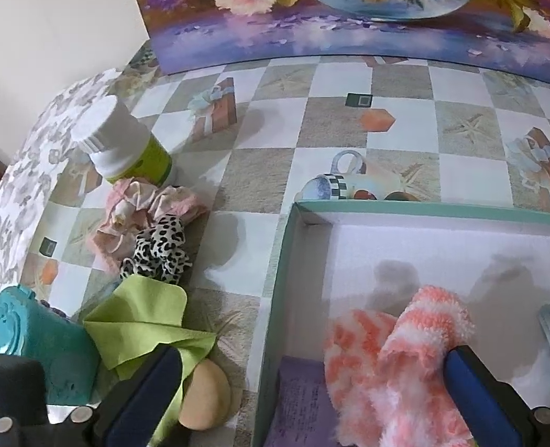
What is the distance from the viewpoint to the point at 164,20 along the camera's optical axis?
34.4 centimetres

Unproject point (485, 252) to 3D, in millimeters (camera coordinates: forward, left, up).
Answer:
(186, -144, -17)

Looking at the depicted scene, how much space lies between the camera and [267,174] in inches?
10.67

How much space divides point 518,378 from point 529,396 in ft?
0.053

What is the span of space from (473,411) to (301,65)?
35.6 centimetres

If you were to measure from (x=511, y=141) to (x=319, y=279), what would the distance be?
210mm

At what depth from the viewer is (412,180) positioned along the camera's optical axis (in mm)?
230

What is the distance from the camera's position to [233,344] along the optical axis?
0.210m

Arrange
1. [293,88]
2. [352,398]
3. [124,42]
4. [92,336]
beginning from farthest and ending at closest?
1. [124,42]
2. [293,88]
3. [92,336]
4. [352,398]

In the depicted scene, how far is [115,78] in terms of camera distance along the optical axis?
0.473 meters

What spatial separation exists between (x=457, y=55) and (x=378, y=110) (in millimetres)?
132

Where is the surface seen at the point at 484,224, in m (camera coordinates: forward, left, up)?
(0.187, -0.142, 0.002)

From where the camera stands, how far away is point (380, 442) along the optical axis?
0.117 metres

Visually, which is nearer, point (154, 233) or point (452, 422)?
point (452, 422)

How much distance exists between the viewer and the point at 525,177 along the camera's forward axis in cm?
20.3

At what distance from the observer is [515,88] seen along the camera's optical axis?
25.1 centimetres

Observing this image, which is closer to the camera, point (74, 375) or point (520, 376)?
point (520, 376)

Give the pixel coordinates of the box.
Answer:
[462,214]
